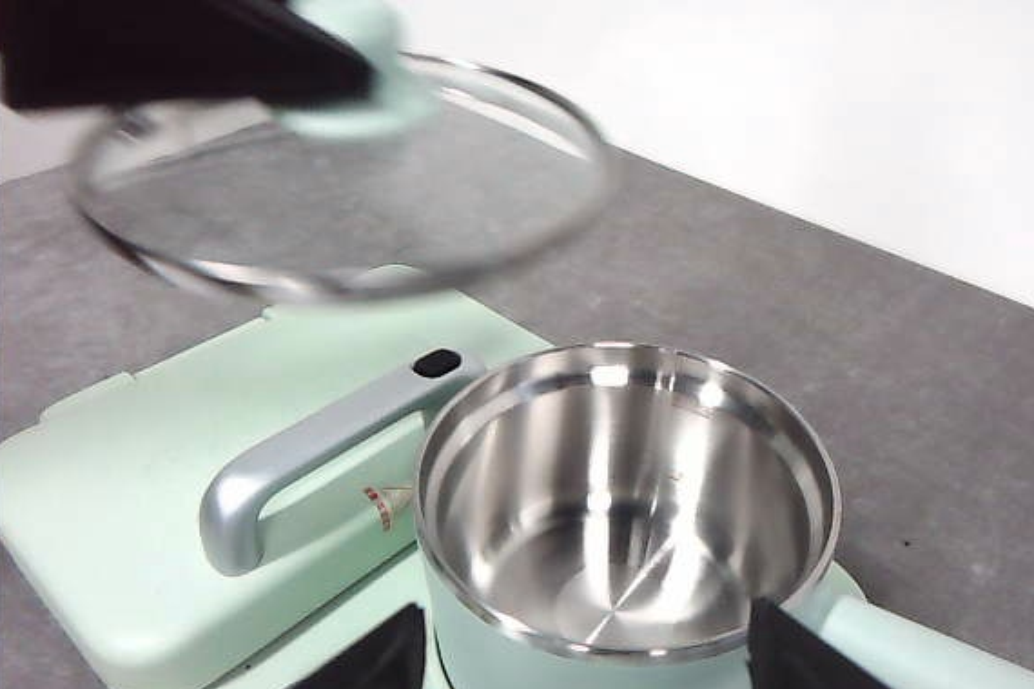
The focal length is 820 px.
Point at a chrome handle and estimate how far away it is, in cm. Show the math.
Location: (316, 441)
Edge pixels: (205, 546), (436, 350)
Size in the image = √((436 - 205)² + (546 - 350)²) = 303 px
Actual size ≈ 12.6 cm
Distance from the camera = focal length · actual size / size in the image = 820 · 12.6 / 303 = 34.1 cm
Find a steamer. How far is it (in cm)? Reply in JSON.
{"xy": [626, 546], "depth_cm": 36.9}
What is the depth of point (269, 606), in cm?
33.0
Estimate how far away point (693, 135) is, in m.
0.794
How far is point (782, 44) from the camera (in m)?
0.694
